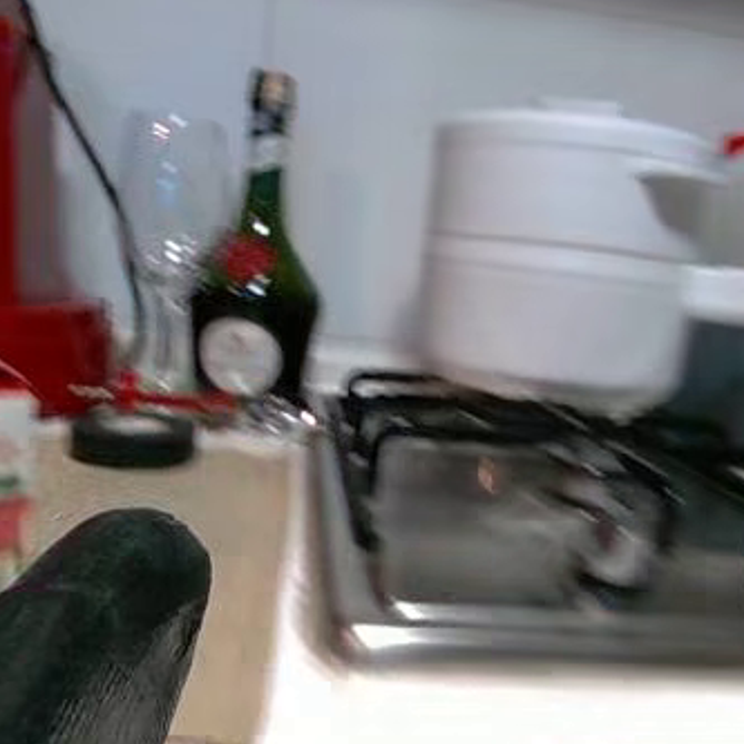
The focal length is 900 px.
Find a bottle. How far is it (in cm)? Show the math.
Pixel: (253, 300)
Endpoints: (239, 395), (294, 85)
Span in pixels = √((294 - 239)² + (395 - 85)²) = 315 px
Real span ≈ 22.2 cm
Depth = focal length · real span / span in pixels = 900 · 22.2 / 315 = 63.4 cm
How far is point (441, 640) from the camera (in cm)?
28.2
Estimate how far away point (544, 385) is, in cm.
54.5
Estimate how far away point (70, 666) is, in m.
0.067
